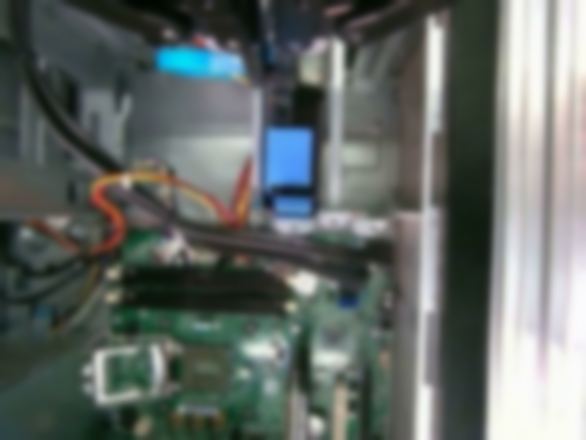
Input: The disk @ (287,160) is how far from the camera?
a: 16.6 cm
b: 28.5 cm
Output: a: 16.6 cm
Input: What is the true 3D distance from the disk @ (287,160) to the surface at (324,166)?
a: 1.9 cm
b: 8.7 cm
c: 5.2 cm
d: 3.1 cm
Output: a: 1.9 cm
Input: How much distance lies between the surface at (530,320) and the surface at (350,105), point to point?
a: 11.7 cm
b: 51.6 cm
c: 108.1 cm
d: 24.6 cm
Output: d: 24.6 cm
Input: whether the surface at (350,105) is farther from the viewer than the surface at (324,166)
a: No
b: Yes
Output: b: Yes
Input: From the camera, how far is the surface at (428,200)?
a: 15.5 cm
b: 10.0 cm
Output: a: 15.5 cm
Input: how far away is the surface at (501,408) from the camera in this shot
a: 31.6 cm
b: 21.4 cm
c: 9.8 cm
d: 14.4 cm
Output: a: 31.6 cm
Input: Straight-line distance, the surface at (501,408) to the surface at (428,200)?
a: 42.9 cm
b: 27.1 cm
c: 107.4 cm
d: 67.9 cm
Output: b: 27.1 cm
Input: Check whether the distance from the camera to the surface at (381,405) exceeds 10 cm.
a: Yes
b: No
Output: a: Yes
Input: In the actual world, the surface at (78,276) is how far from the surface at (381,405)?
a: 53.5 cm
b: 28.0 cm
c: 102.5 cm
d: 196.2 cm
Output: b: 28.0 cm
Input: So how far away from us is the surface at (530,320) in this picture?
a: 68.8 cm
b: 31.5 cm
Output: b: 31.5 cm
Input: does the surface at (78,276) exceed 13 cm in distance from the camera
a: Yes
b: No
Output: a: Yes
